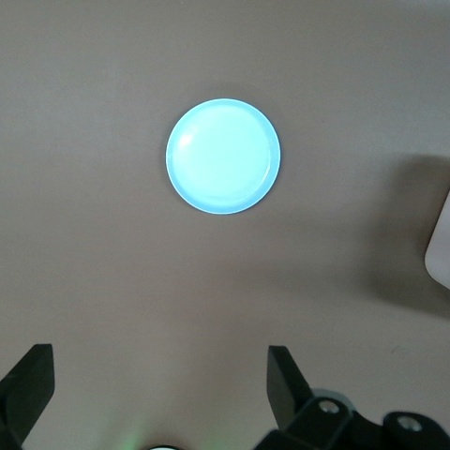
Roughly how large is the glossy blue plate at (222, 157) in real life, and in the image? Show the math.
Physical span ≈ 18.5 cm
Edge pixels: (182, 197), (264, 116)
Span in the image = √((264 - 182)² + (197 - 116)²) = 115 px
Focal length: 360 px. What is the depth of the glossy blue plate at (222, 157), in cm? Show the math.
Depth = focal length × physical span / span in the image = 360 × 18.5 / 115 = 57.9 cm
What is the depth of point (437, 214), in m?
0.597
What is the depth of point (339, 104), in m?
0.581
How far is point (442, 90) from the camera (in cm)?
56.5
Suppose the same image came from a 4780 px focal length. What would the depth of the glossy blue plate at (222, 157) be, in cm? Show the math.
Depth = focal length × physical span / span in the image = 4780 × 18.5 / 115 = 769.0 cm
